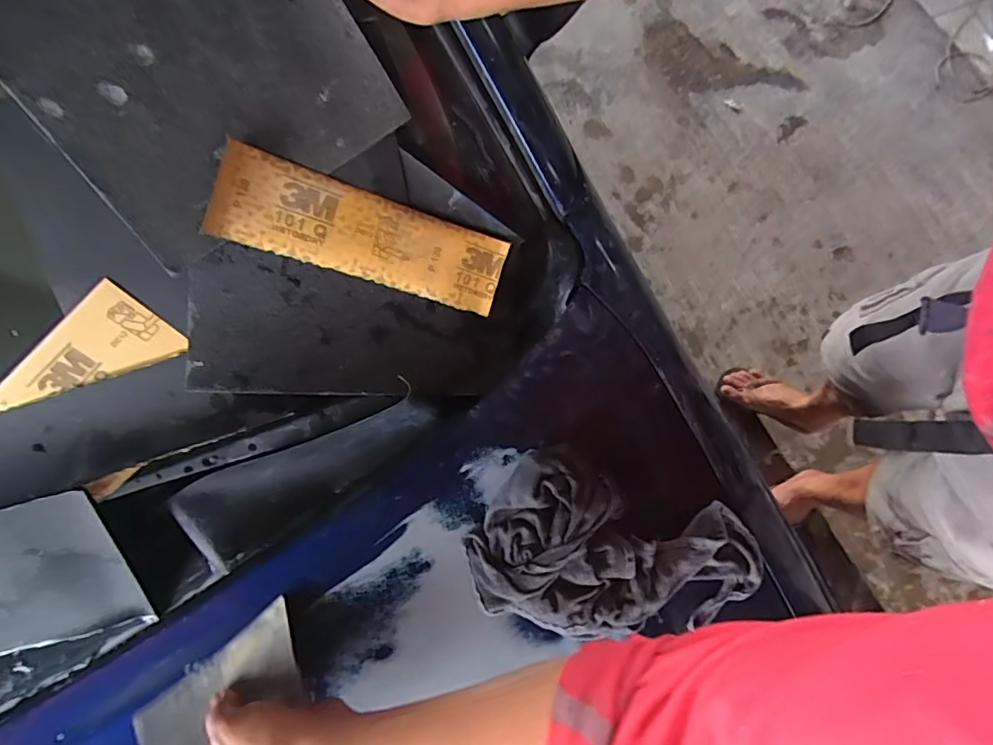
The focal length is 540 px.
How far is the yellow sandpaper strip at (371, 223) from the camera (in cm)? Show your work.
Edge pixels: (214, 185), (500, 277)
Physical size ≈ 25.8 cm
Size in pixels = √((500 - 214)² + (277 - 185)²) = 300 px
Distance from the camera = focal length · physical size / size in pixels = 540 · 25.8 / 300 = 46.4 cm
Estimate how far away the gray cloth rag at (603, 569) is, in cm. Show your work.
Edge pixels: (488, 504), (750, 597)
Physical size ≈ 24.0 cm
Size in pixels = √((750 - 488)² + (597 - 504)²) = 278 px
Distance from the camera = focal length · physical size / size in pixels = 540 · 24.0 / 278 = 46.6 cm
